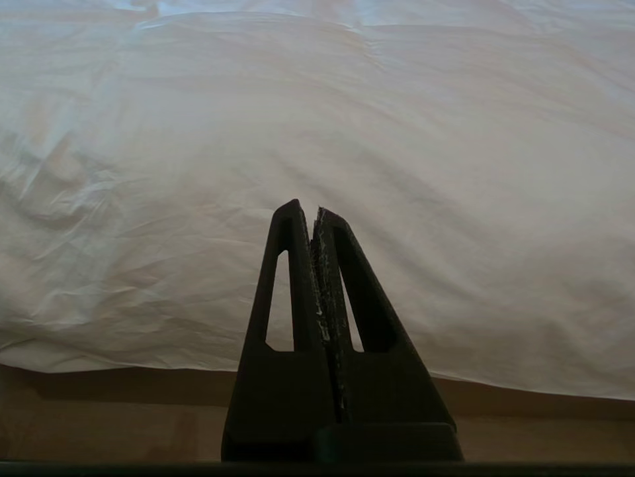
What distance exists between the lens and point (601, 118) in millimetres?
467

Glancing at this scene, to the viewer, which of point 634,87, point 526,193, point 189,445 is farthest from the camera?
point 189,445

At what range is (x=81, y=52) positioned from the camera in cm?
46.9

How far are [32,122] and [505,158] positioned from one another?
439 mm

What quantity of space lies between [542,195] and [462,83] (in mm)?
163

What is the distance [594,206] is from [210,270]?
13.68 inches

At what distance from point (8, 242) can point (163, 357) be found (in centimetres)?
19.1

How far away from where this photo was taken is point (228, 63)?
1.521 feet

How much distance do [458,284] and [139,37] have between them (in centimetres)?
46.6

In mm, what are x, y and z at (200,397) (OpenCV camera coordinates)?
(-220, 297, 783)

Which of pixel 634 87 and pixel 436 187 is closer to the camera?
pixel 436 187

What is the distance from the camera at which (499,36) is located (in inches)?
24.70

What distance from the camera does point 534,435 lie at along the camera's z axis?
0.832m

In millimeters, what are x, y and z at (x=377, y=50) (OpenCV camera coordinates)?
(73, -235, 545)

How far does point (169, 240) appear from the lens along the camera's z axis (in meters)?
0.371

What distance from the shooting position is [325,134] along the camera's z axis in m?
0.399

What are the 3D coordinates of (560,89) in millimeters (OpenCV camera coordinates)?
(271, -168, 505)

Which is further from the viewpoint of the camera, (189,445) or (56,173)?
(189,445)

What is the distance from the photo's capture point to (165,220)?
0.369 m

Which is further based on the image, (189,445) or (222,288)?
(189,445)

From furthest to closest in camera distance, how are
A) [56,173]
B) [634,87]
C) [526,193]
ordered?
[634,87] > [526,193] > [56,173]

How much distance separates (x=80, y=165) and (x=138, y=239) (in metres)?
0.084

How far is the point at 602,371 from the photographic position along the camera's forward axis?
0.458 meters
